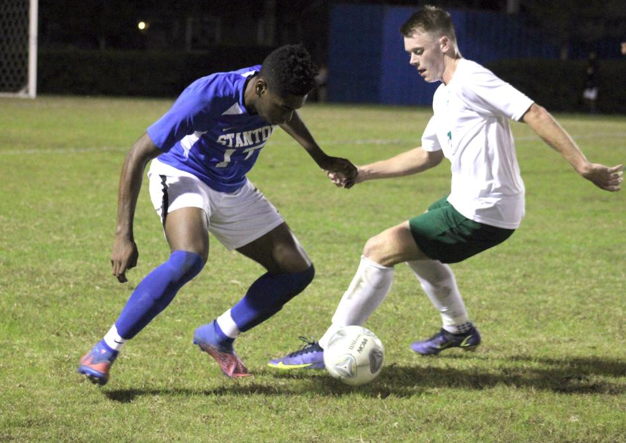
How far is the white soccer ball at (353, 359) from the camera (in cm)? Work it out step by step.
Edge pixels: (323, 355), (384, 355)
Physical size ≈ 29.0 cm
Apparent size = 384 - 323 = 61 px
Focal length ≈ 1710 px
Depth = focal length · physical size / apparent size = 1710 · 29.0 / 61 = 813.0 cm
